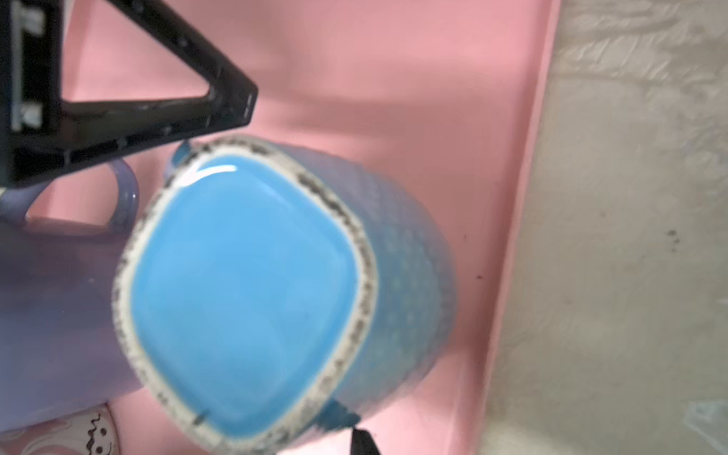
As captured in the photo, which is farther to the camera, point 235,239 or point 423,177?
point 423,177

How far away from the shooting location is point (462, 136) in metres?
0.163

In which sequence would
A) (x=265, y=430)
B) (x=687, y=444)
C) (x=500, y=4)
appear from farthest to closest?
(x=500, y=4)
(x=687, y=444)
(x=265, y=430)

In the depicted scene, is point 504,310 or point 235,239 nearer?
point 235,239

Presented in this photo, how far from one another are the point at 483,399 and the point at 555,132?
0.102 metres

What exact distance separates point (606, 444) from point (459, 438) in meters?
0.050

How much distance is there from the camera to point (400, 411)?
5.95 inches

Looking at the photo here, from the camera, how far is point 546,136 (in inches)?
6.26

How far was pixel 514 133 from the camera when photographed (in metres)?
0.157

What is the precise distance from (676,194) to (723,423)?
74 millimetres

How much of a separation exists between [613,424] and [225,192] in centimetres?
15.6

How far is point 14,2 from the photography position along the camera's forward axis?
0.071 m

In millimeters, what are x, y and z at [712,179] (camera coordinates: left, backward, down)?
(-120, -147, -15)

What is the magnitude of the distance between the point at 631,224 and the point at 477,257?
5.4cm

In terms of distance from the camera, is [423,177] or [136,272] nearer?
[136,272]

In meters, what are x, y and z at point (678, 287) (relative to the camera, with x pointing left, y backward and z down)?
(-0.109, -0.144, 0.021)

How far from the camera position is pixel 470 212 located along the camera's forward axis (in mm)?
157

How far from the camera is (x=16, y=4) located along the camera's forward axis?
0.237ft

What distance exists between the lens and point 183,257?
61mm

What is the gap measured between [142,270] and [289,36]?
0.524ft

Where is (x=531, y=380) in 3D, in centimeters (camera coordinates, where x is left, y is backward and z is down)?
(-6.3, -14.7, 5.6)

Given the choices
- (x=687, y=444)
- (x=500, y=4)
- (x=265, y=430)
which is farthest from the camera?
(x=500, y=4)

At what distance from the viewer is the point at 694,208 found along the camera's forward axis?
14.6 centimetres
